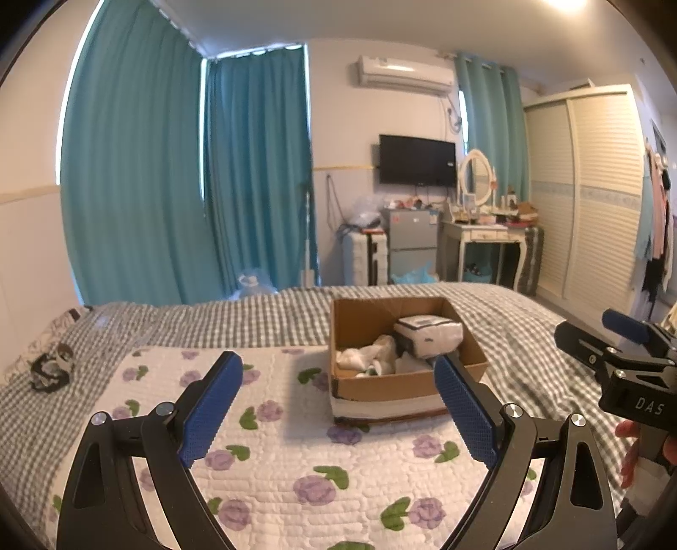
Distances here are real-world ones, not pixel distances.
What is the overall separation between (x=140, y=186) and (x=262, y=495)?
1486 millimetres

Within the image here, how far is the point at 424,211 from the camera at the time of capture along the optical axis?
1845mm

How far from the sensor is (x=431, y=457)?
10.92 inches

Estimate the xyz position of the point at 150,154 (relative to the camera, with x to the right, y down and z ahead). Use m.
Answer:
(-1.067, -0.752, 1.086)

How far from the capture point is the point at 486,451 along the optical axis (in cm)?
6.2

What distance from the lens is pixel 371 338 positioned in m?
0.491

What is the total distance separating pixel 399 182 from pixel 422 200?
0.282m

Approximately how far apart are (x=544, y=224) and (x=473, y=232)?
1.049 metres

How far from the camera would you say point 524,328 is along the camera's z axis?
474mm

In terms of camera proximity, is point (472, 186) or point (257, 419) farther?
point (472, 186)

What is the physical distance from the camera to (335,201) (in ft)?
7.019

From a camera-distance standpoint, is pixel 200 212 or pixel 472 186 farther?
pixel 472 186

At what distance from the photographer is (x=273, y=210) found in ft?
7.047

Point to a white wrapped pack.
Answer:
(427, 334)

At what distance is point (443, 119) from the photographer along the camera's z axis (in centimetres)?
192.2

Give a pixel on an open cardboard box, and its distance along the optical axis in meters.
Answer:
(406, 383), 0.299 meters

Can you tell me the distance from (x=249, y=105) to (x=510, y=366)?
2.489 metres

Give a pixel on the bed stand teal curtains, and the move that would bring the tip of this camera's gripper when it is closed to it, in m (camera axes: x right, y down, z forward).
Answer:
(191, 191), offset (-1.094, -0.744, 1.544)

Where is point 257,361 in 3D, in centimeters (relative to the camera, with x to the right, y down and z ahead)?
(-15.0, 14.9, 47.2)

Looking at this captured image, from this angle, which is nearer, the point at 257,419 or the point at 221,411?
the point at 221,411
